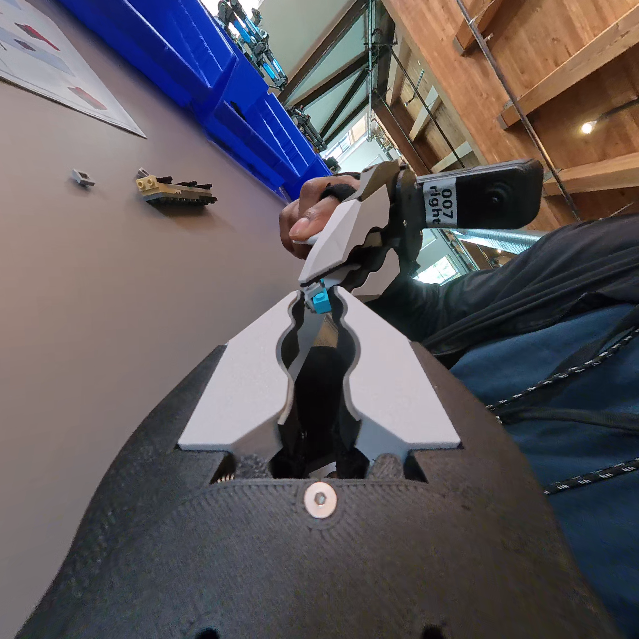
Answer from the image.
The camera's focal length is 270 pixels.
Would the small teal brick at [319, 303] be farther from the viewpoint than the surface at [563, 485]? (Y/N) N.
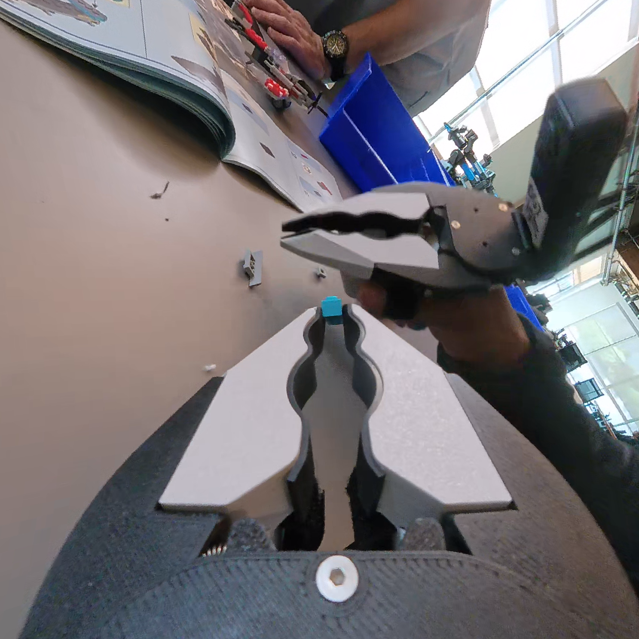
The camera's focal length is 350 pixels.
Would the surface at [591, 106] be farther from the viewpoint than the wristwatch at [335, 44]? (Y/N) N.
